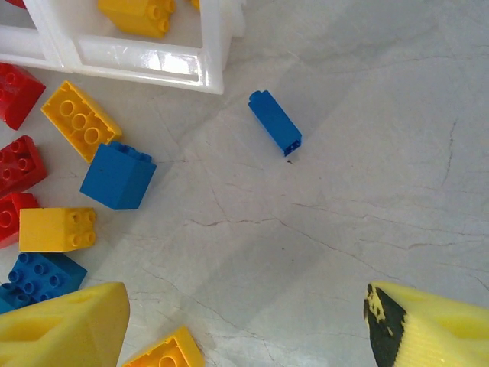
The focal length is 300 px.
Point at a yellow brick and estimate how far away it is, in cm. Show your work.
Location: (51, 229)
Opposite edges: (57, 208), (57, 251)
Apparent size = 251 − 208 = 43 px
True size ≈ 3.1 cm
Depth = focal length × true size / apparent size = 300 × 3.1 / 43 = 21.6 cm
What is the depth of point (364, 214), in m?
0.20
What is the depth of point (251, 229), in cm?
21.9
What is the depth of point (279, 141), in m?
0.19
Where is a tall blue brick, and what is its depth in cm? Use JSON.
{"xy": [44, 277], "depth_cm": 22.7}
